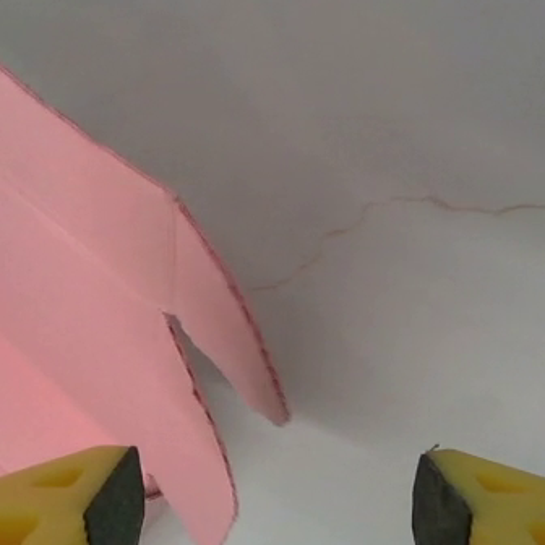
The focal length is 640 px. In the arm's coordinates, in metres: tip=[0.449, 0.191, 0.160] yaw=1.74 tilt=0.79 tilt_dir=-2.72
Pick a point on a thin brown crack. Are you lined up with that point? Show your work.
Thin brown crack: at (432, 200)
Spot straight below the gripper: (376, 458)
Offset right in the picture ≈ 0.025 m
Offset up in the picture ≈ 0.095 m
Picture right, in the arm's axes = (cos(yaw), sin(yaw)) = (cos(1.74), sin(1.74)) = (-0.168, 0.986)
Picture up, in the arm's axes = (-sin(yaw), cos(yaw)) = (-0.986, -0.168)
Move = offset right × picture right + offset up × picture up = 0.025 × (-0.168, 0.986) + 0.095 × (-0.986, -0.168) = (-0.098, 0.009) m
Target = tip + move = (0.449, 0.191) + (-0.098, 0.009) = (0.351, 0.200) m
Distance to move = √((-0.098)² + 0.009²) = 0.098 m
Lined up (within 0.02 m)? 0.098 ≥ 0.02, so no
